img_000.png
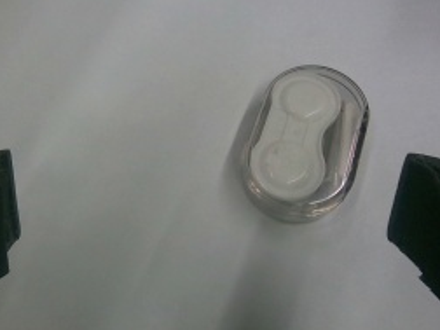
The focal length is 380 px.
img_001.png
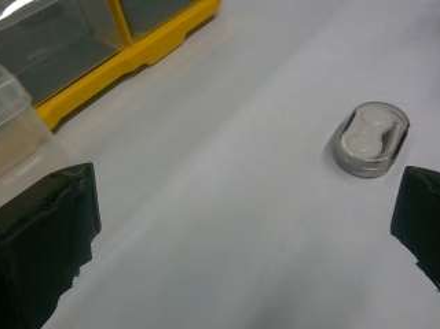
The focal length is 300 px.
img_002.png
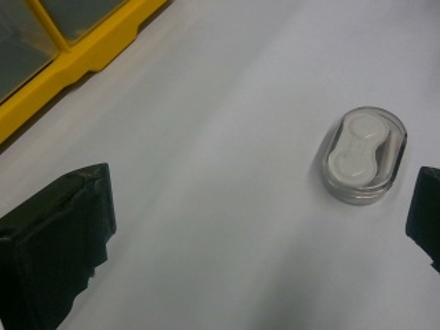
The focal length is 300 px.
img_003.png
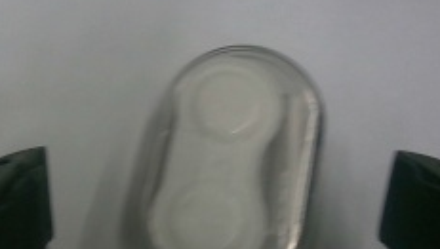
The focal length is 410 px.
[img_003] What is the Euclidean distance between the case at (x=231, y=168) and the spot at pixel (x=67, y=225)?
0.048 meters
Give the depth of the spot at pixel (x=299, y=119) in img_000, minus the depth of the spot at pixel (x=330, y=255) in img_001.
-0.029 meters
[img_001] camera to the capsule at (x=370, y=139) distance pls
0.209 meters
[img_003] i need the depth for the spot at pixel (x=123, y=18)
0.129 meters
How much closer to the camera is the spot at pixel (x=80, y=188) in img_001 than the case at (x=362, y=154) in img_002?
0.096 meters
